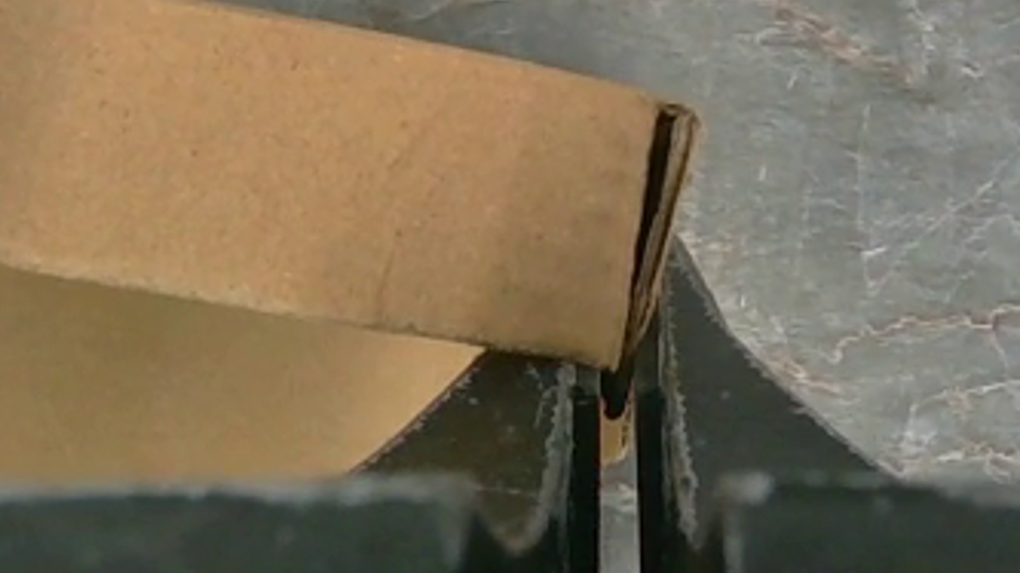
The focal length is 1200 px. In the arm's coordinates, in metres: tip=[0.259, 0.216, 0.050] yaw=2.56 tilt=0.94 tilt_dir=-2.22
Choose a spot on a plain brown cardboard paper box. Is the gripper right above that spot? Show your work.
Plain brown cardboard paper box: at (4, 222)
Going straight down, the gripper lands at: (596, 248)
Error right in the picture ≈ -0.056 m
Error up in the picture ≈ 0.007 m
Picture right, in the arm's axes = (cos(yaw), sin(yaw)) = (cos(2.56), sin(2.56)) = (-0.836, 0.549)
Picture up, in the arm's axes = (-sin(yaw), cos(yaw)) = (-0.549, -0.836)
Move = error right · picture right + error up · picture up = -0.056 · (-0.836, 0.549) + 0.007 · (-0.549, -0.836) = (0.043, -0.037) m
New position = tip + move = (0.259, 0.216) + (0.043, -0.037) = (0.302, 0.179) m
Distance to move = √(0.043² + (-0.037)²) = 0.057 m
Lined up (within 0.02 m)? 0.057 ≥ 0.02, so no
